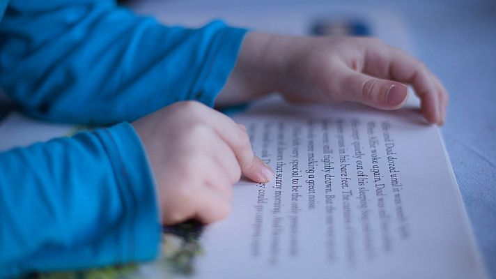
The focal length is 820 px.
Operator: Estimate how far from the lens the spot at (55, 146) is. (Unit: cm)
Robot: 45.4
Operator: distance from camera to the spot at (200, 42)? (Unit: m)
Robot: 0.577
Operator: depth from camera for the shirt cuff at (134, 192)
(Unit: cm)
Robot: 44.3
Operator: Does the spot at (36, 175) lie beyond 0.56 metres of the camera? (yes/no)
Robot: no
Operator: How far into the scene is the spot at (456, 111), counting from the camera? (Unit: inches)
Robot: 23.2
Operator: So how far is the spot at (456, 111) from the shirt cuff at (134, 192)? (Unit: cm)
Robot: 26.2
